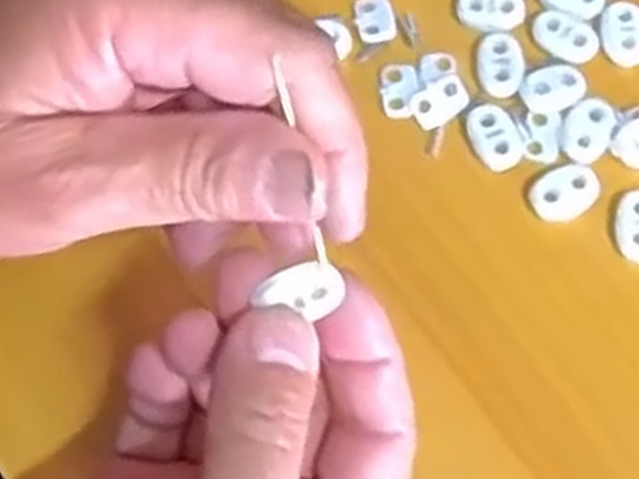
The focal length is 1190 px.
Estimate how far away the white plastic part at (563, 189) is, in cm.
37.7
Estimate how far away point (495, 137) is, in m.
0.381
